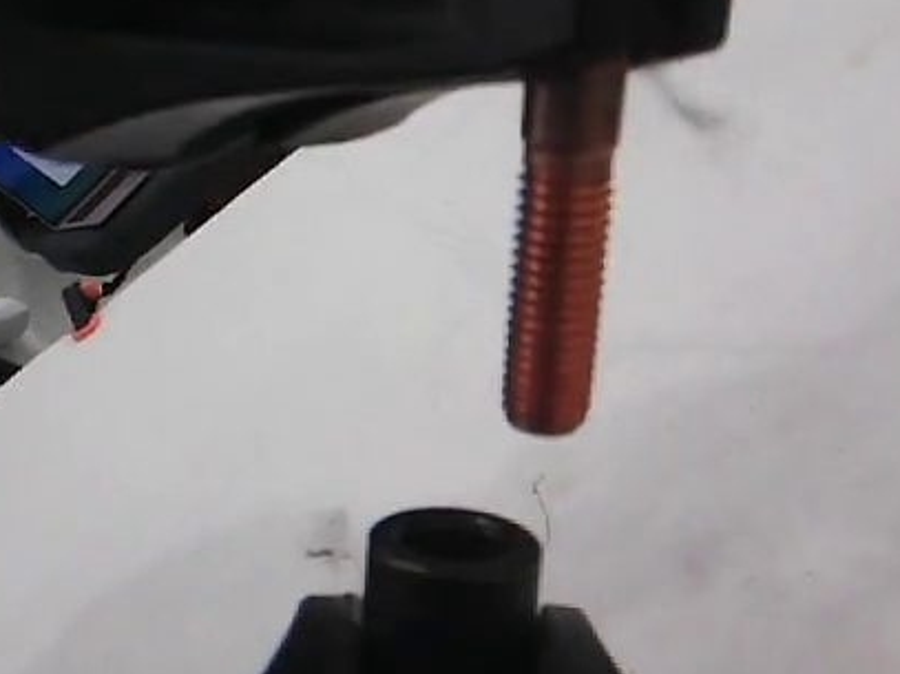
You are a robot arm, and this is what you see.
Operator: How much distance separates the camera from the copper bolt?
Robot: 9.7 centimeters
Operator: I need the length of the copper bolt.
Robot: 3.6 centimeters
